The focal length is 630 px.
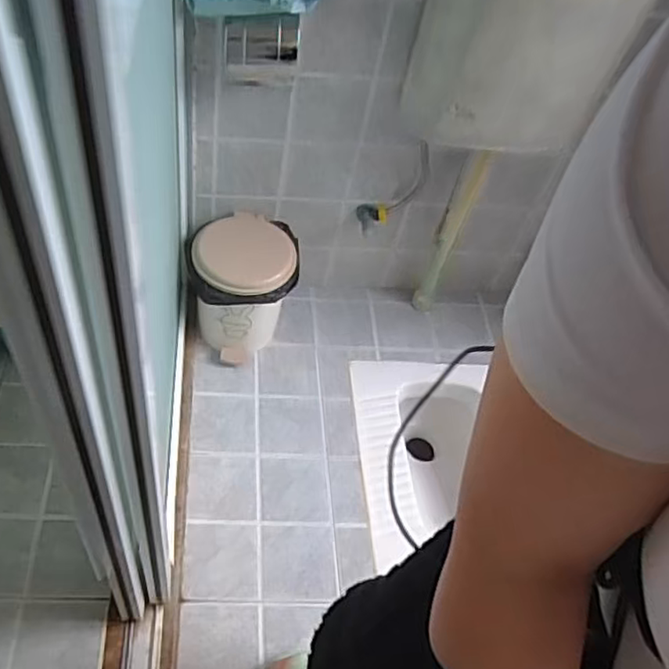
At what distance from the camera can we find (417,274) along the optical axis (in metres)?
1.61

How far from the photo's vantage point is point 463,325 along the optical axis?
161.2cm

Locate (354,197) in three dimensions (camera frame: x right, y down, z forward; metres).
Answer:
(0.040, -0.307, 1.414)

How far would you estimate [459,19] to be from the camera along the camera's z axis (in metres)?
1.01

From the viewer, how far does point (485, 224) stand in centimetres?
146.4

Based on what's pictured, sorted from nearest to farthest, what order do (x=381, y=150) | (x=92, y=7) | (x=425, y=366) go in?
(x=92, y=7) < (x=381, y=150) < (x=425, y=366)

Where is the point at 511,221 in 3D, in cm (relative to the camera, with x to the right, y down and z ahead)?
(39.5, -25.8, 148.9)

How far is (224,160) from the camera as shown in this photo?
1.28m

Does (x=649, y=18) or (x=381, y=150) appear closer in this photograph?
(x=649, y=18)

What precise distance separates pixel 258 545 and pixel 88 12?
3.227 feet

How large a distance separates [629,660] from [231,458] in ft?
3.29

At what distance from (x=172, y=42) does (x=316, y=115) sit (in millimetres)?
323

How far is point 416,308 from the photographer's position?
5.317 ft

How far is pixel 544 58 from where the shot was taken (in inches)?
42.32

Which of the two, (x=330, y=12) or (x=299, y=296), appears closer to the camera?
(x=330, y=12)

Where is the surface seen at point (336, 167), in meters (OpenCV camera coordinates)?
(-0.001, -0.355, 1.342)

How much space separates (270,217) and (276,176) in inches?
4.35

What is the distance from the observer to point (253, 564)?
1.16 metres

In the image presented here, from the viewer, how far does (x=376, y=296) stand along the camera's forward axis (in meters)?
1.62

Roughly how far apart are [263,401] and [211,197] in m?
0.46

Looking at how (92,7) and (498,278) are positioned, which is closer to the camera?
(92,7)

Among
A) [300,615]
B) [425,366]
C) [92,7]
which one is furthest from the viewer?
[425,366]

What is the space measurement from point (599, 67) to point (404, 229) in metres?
0.51
